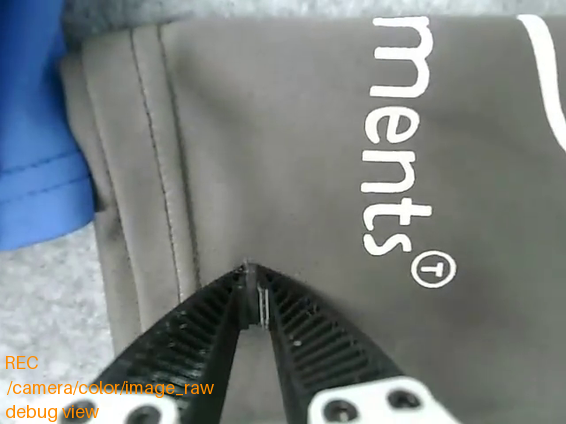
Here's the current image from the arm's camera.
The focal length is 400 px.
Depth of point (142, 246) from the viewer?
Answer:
Looking through the camera, point (142, 246) is about 4.5 inches away.
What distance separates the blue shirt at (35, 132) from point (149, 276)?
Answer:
The direct distance between the blue shirt at (35, 132) and point (149, 276) works out to 1.9 inches.
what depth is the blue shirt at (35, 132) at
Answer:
Measured from the camera, the blue shirt at (35, 132) is 3.7 inches away.
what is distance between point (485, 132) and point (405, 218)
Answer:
The direct distance between point (485, 132) and point (405, 218) works out to 1.3 inches.
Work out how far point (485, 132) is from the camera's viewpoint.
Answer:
Seen from the camera, point (485, 132) lies at a depth of 4.6 inches.
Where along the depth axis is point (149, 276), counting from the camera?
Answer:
The depth at point (149, 276) is 4.6 inches.
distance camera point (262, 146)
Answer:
The depth at point (262, 146) is 4.5 inches.
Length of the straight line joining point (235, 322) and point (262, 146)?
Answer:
The estimated distance from point (262, 146) to point (235, 322) is 2.0 inches.
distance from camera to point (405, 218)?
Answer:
Relative to the camera, point (405, 218) sits at a depth of 4.7 inches.
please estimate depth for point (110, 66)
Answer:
In this image, the depth of point (110, 66) is roughly 4.1 inches.
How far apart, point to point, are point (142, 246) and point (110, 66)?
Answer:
The straight-line distance between point (142, 246) and point (110, 66) is 1.9 inches.
